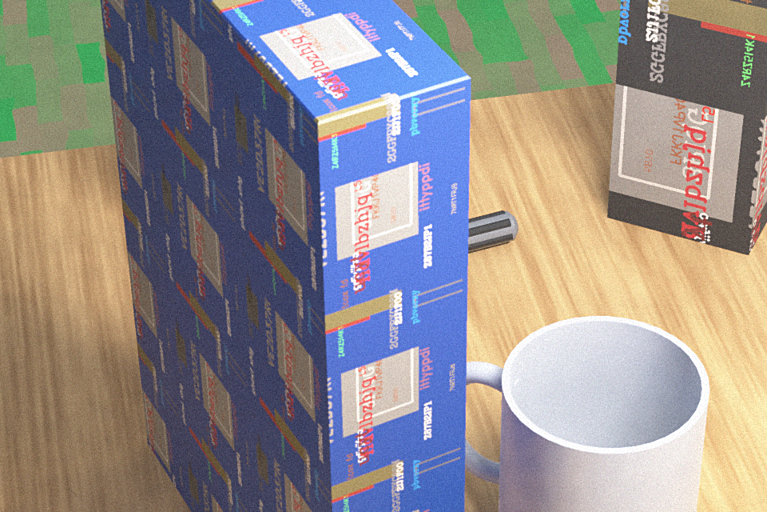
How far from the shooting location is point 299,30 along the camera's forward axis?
0.78m

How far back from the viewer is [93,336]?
1.14 metres

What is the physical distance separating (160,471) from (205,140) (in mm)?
263

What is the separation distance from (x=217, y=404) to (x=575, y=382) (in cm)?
17.4

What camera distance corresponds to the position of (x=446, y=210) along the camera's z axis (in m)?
0.78

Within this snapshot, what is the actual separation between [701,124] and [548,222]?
0.11m

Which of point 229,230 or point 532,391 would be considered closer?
point 229,230

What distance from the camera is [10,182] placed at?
49.17 inches

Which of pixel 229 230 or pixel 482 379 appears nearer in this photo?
pixel 229 230

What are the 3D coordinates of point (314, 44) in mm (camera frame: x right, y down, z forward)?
(-24, -74, 771)

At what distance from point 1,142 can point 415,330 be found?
5.248 ft

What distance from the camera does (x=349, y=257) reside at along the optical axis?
2.539 ft

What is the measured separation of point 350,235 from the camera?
0.77m

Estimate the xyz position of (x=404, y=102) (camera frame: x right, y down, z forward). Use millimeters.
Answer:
(7, -52, 746)

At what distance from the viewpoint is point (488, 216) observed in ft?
3.90

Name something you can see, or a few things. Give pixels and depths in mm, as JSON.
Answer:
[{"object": "mug", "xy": [598, 408], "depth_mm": 1025}]

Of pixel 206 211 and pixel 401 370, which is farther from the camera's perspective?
pixel 206 211

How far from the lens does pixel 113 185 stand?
1.25 m
